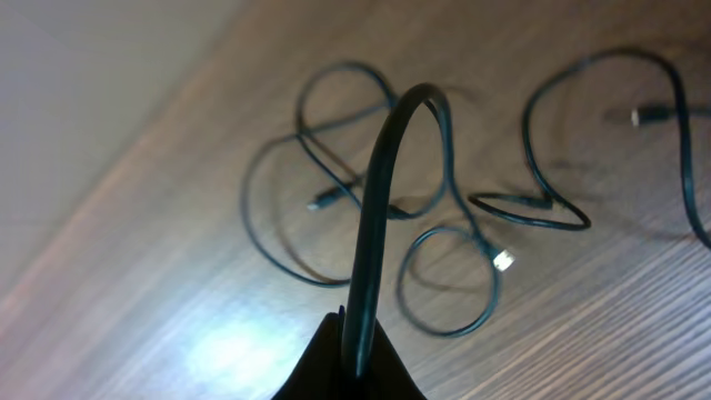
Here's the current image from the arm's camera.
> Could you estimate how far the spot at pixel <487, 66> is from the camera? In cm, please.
About 36.2 cm.
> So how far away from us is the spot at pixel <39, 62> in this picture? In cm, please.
Looks like 35.9 cm.
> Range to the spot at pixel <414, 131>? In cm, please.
I'd say 38.1 cm.
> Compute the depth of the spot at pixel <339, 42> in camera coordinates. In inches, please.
16.3 in from the camera.
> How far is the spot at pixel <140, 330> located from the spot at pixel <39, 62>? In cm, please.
It's about 33.8 cm.
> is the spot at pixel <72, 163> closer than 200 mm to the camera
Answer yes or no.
No
